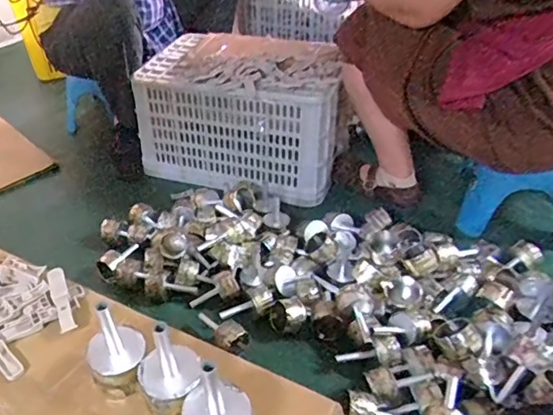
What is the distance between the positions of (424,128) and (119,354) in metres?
0.96

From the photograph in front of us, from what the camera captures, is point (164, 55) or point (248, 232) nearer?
point (248, 232)

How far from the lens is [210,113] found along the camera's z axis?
4.627ft

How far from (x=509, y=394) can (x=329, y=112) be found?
73.1cm

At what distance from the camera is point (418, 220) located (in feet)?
4.79

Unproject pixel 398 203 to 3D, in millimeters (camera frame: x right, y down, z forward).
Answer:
(297, -7, 1441)

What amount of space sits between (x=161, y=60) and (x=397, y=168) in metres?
0.71

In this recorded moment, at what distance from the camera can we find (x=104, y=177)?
162.5 centimetres

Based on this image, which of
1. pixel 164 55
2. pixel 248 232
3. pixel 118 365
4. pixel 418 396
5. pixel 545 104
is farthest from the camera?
pixel 164 55

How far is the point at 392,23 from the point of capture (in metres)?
1.24

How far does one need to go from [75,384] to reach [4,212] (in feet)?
3.96

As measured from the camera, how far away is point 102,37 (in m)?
1.48

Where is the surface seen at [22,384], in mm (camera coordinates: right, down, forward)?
(-273, 191, 537)

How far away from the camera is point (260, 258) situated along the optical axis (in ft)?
3.91

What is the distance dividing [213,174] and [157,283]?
1.602ft

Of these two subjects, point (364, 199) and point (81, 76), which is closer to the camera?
point (364, 199)

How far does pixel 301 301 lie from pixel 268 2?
52.10 inches

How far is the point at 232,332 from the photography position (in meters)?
1.00

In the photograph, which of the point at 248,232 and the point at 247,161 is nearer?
the point at 248,232

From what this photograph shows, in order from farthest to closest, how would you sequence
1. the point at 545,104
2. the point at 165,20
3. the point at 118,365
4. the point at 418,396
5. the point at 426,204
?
1. the point at 165,20
2. the point at 426,204
3. the point at 545,104
4. the point at 418,396
5. the point at 118,365

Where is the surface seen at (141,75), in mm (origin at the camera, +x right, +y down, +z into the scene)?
(-368, -356, 1429)

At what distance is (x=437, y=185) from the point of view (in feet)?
4.50

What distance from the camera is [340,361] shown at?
100.4 cm
